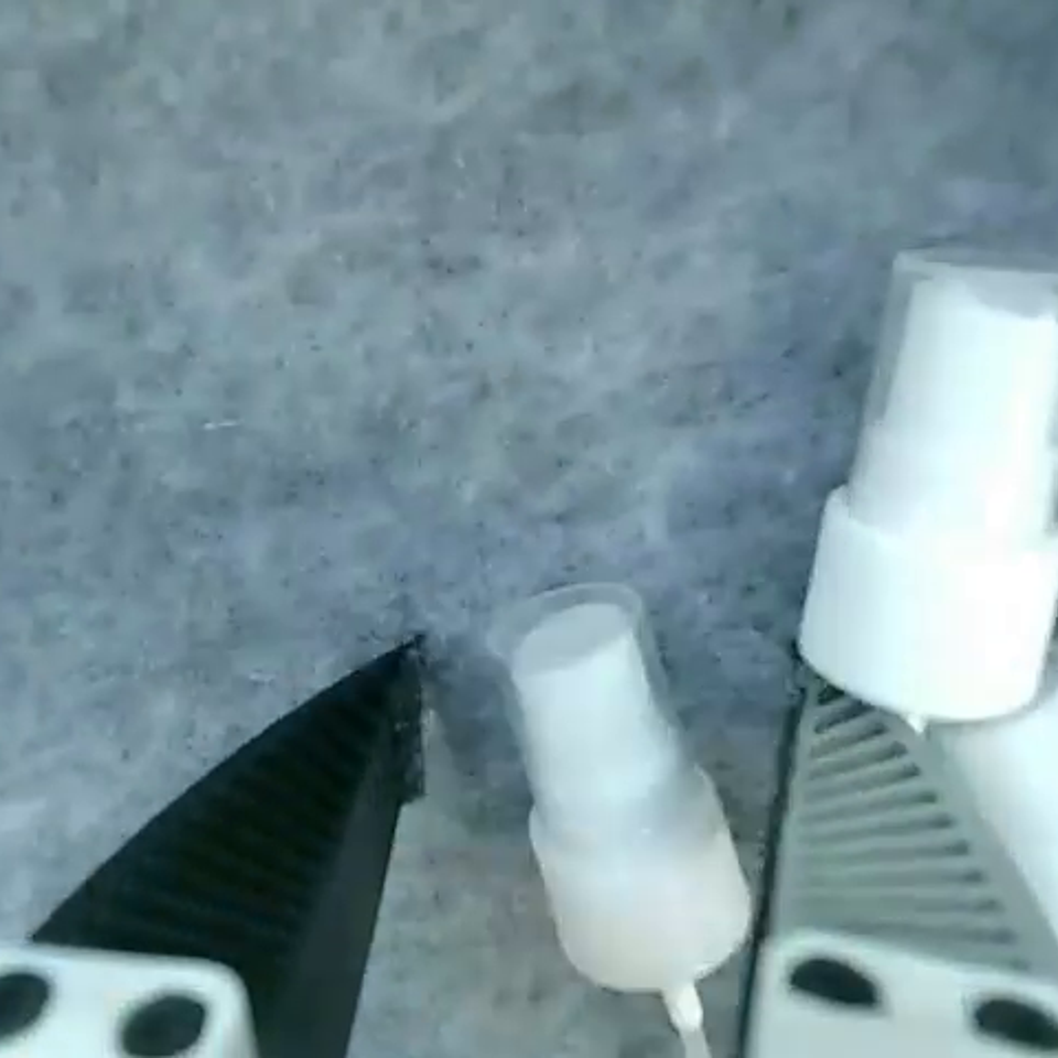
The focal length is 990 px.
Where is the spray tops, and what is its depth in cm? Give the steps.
Location: (622, 814)
Endpoints: (534, 851), (718, 798)
Span in the image = √((718 − 534)² + (851 − 798)²) = 191 px
Actual span ≈ 2.1 cm
Distance from the camera = focal length × actual span ÷ span in the image = 990 × 2.1 ÷ 191 = 10.9 cm
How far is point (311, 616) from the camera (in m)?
0.112
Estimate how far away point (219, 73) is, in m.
0.090
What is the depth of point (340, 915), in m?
0.098
